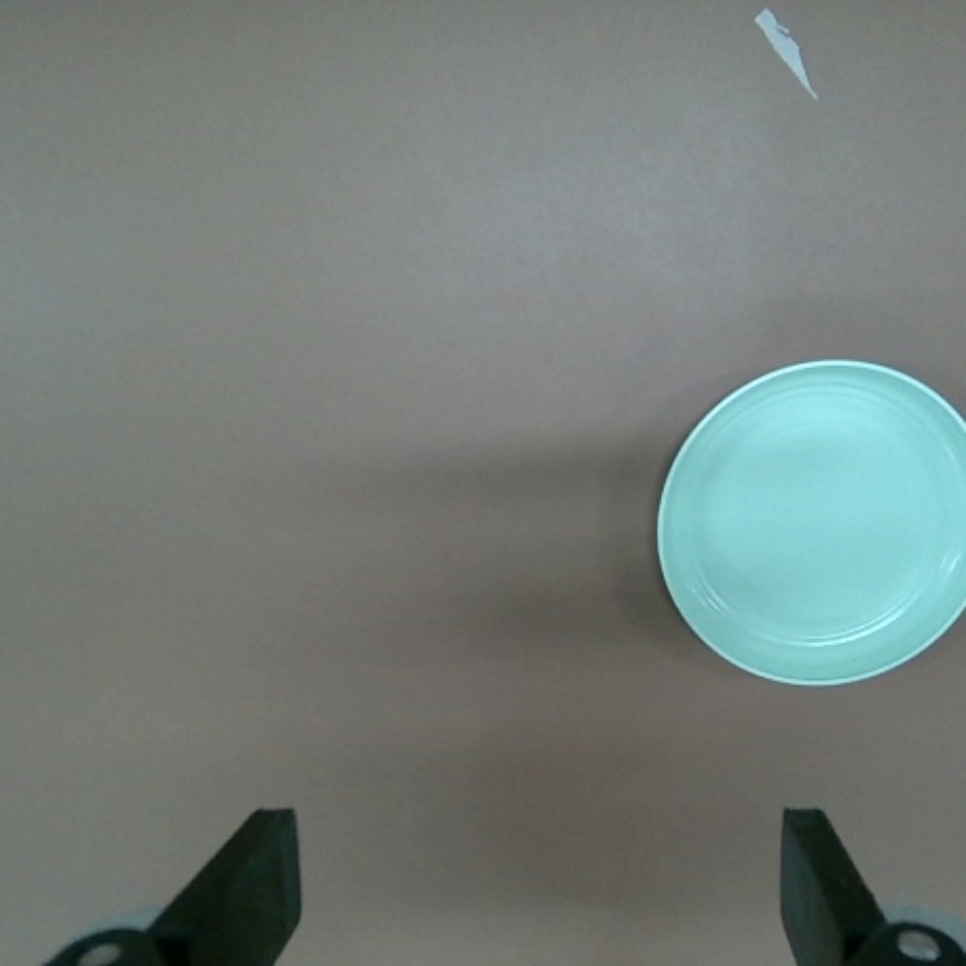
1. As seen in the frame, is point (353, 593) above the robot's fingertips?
Yes
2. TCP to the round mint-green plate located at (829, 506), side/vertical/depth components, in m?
Right: 0.152 m, up: 0.039 m, forward: 0.336 m
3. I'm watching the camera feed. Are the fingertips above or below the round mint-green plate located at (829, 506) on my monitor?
Below
